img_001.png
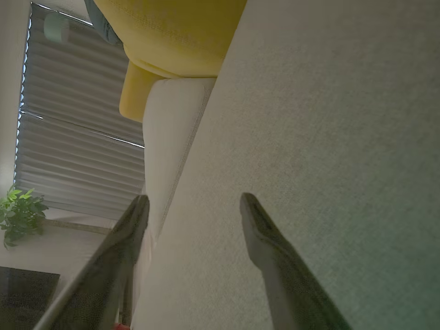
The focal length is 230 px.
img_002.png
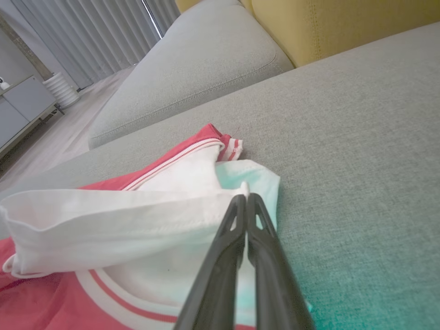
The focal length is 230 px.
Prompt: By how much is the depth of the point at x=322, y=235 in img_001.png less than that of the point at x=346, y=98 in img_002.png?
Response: 0.2 feet.

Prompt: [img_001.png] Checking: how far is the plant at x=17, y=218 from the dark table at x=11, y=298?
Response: 3.7 feet.

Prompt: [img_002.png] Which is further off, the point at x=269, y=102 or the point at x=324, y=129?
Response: The point at x=269, y=102.

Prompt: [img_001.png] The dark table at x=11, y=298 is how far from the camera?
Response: 6.5 feet.

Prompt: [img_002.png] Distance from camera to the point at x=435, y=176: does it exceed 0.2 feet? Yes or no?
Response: Yes.

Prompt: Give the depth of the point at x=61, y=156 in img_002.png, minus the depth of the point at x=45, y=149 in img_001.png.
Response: -5.1 feet.

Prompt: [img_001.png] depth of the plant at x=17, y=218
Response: 8.7 feet.

